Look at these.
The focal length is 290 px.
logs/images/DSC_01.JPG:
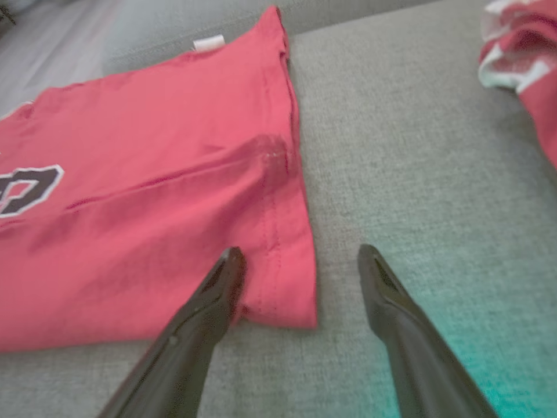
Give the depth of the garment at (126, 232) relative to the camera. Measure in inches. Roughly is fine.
Approx. 5 in
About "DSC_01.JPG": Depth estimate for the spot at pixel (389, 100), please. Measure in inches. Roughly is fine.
Approx. 6 in
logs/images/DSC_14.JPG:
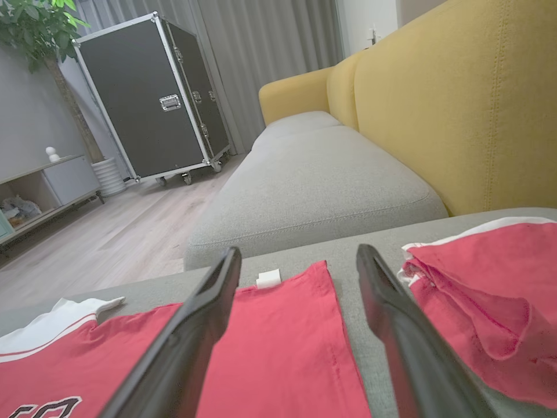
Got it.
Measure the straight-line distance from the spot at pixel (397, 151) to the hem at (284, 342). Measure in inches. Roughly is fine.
Approx. 31 in
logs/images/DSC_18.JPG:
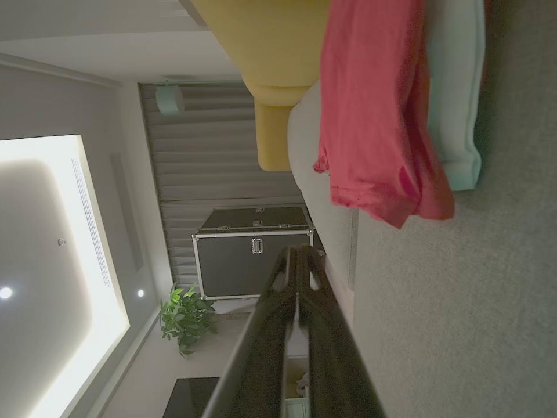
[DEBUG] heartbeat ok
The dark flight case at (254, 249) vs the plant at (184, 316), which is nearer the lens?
The dark flight case
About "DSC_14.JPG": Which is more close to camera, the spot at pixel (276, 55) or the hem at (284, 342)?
The hem at (284, 342)
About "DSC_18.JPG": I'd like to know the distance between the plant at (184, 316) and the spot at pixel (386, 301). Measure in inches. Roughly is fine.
Approx. 135 in
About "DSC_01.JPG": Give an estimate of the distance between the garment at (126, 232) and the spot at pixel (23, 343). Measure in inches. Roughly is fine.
Approx. 2 in
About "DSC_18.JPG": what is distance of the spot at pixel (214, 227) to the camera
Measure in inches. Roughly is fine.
Approx. 116 in
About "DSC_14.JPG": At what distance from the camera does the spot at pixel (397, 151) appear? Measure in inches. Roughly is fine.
Approx. 34 in
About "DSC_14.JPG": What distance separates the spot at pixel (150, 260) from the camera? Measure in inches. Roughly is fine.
Approx. 54 in
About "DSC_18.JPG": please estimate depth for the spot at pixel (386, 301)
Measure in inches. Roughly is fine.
Approx. 11 in
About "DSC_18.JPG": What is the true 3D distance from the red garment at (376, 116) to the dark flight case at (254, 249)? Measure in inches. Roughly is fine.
Approx. 107 in
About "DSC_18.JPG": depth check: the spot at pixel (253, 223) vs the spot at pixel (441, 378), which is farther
The spot at pixel (253, 223)
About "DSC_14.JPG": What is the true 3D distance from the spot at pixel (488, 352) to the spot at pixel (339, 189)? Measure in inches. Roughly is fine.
Approx. 19 in
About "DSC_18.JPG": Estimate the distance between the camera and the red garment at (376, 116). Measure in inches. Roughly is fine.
Approx. 6 in
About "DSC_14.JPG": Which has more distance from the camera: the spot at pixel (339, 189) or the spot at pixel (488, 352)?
The spot at pixel (339, 189)
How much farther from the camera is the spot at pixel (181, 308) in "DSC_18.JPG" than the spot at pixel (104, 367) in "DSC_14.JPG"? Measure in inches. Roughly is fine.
122 in
